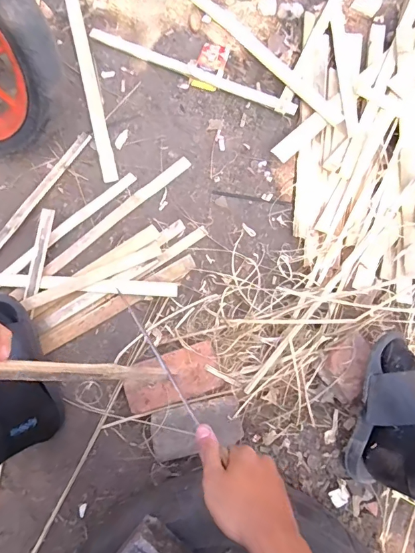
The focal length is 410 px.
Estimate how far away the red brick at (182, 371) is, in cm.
73.6
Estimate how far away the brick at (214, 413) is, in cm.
71.7
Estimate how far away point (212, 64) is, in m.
0.91
